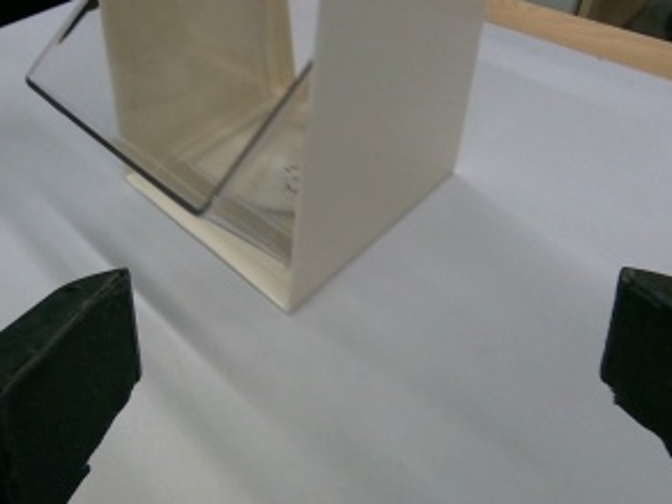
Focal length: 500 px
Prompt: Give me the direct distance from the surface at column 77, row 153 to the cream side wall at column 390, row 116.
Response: 21.0 cm

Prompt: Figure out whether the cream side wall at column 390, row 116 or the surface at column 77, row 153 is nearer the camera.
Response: the cream side wall at column 390, row 116

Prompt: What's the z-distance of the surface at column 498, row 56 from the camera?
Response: 35.8 cm

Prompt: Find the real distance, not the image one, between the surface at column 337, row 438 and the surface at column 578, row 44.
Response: 36.1 cm

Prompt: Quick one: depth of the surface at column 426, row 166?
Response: 24.7 cm

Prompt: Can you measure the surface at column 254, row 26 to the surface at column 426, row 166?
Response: 13.5 cm

